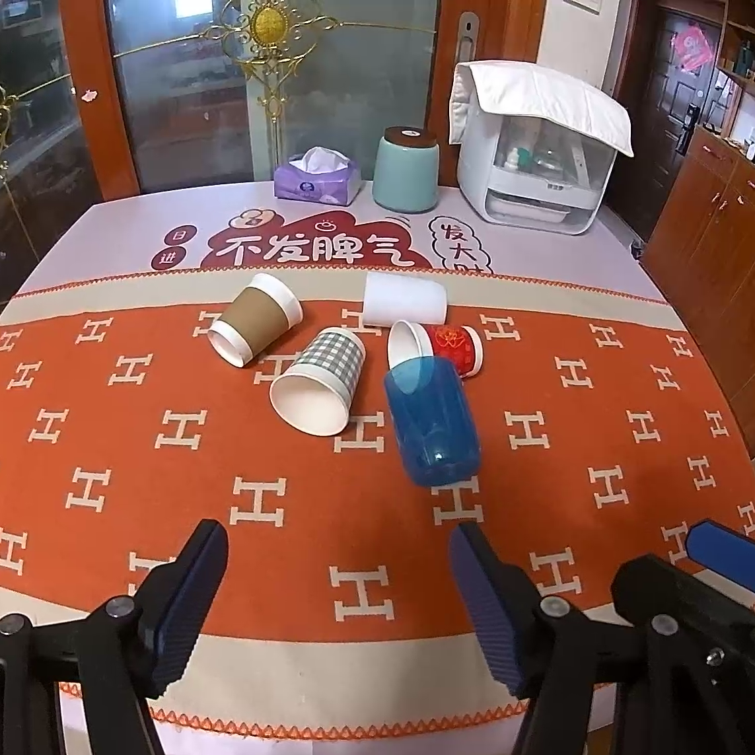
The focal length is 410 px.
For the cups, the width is 70 mm.
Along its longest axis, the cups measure 118 mm.
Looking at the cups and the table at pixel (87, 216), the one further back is the table.
